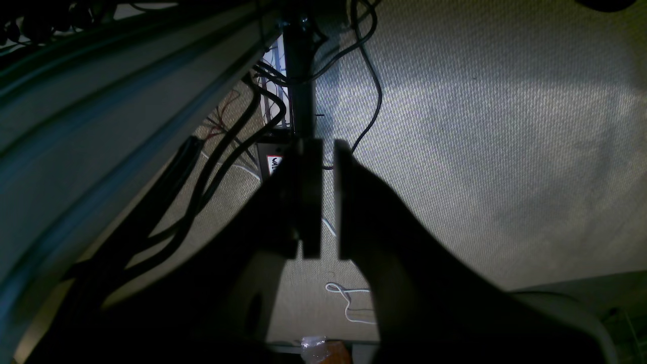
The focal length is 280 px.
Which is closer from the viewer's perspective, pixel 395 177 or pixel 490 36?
pixel 490 36

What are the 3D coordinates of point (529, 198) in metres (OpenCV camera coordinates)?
(0.506, 0.041, 0.678)

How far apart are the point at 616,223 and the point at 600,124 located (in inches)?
13.52

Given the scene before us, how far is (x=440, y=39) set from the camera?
47.9cm

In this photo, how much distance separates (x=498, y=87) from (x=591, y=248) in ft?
2.018

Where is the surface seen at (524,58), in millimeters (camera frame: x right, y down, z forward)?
(358, -220, 490)

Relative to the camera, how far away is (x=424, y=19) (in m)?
0.464

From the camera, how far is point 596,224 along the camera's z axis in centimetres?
71.7

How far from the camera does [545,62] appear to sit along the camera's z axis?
492 millimetres

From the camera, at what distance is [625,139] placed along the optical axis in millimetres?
573

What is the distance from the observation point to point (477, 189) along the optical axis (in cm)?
66.5

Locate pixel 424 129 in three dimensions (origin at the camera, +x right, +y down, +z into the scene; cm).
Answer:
(20.9, -11.1, 57.8)

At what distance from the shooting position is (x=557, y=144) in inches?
23.09

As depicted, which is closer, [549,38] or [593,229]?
[549,38]

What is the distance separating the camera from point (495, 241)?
771 mm

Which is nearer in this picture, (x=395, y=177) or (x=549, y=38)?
(x=549, y=38)

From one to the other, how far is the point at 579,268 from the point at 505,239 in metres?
0.296

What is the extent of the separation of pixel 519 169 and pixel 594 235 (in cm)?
35.5

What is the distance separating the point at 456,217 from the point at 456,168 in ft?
0.519

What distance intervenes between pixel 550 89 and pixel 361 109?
357 mm

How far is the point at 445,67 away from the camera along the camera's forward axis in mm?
505
